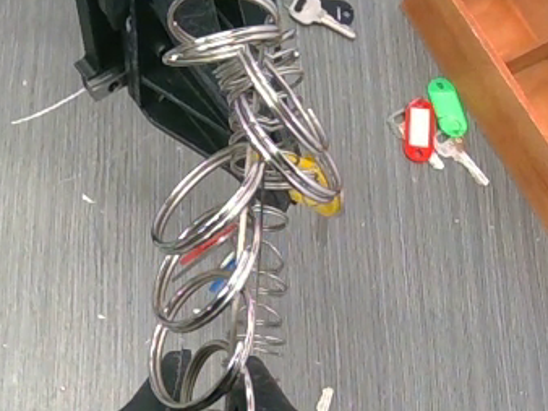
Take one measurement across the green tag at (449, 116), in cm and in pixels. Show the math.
Physical size ≈ 5.0 cm
Edges: (437, 77), (457, 138)
Size in pixels = √((457 − 437)² + (138 − 77)²) = 64 px
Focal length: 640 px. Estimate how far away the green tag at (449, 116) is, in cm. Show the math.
Distance from the camera = focal length × physical size ÷ size in pixels = 640 × 5.0 ÷ 64 = 50.0 cm
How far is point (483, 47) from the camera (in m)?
0.434
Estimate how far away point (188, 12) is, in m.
0.209
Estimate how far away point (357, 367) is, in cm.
42.1
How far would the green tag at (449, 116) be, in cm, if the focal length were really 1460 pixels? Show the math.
Distance from the camera = focal length × physical size ÷ size in pixels = 1460 × 5.0 ÷ 64 = 114.1 cm
